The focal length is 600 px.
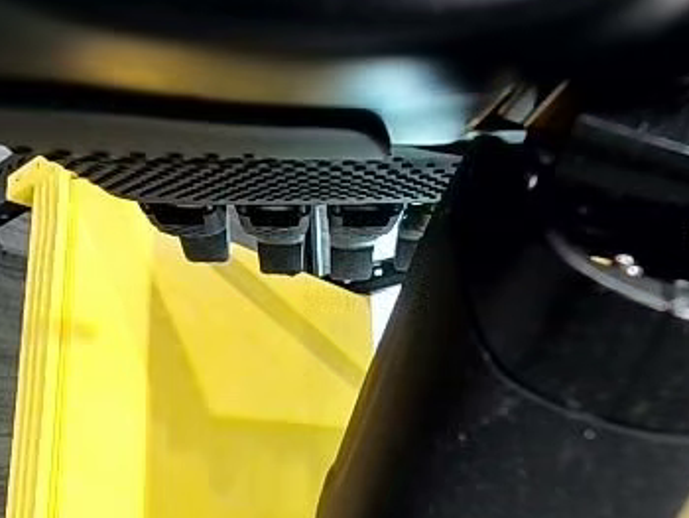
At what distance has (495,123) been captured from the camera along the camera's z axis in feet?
0.219

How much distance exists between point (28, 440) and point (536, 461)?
0.511 m

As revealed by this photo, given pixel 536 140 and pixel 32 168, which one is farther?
pixel 32 168

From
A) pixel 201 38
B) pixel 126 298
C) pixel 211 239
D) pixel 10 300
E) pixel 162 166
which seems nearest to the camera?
pixel 201 38

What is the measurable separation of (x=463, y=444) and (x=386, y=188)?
0.044 metres

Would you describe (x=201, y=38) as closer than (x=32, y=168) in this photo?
Yes

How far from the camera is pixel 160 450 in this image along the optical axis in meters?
0.536

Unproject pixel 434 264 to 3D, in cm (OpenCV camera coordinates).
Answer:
(1.1, 0.1, 7.3)

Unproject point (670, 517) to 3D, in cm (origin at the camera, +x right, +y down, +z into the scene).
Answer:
(3.9, 3.1, 7.0)

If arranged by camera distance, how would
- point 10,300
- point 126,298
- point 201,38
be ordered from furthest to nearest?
point 10,300
point 126,298
point 201,38

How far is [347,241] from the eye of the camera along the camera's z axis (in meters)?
0.162

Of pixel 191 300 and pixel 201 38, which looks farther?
pixel 191 300

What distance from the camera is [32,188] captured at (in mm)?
552

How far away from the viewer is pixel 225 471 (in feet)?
1.925

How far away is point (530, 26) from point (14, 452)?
0.559 m

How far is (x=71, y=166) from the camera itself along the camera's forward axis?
0.083 m

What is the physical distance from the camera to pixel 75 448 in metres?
0.475

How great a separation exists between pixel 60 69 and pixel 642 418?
6.9 cm

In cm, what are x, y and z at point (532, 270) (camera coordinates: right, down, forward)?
(1.9, 0.1, 6.3)

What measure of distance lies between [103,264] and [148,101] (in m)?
0.508

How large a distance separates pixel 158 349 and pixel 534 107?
540 mm

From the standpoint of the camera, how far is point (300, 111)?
6.4 cm

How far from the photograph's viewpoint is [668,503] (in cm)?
6.9
